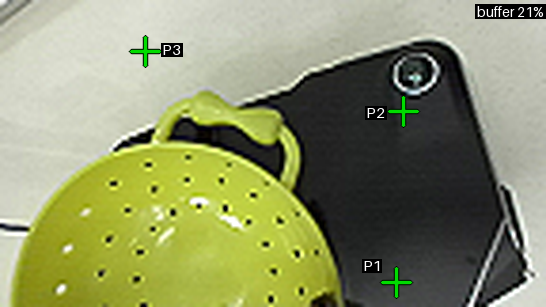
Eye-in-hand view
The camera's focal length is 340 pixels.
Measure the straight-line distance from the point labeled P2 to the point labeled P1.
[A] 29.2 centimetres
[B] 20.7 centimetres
B
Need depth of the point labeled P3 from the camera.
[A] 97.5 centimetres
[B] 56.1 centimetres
A
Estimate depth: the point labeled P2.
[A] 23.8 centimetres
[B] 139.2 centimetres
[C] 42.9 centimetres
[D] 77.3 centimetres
C
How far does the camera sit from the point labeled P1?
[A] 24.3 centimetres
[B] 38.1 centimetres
B
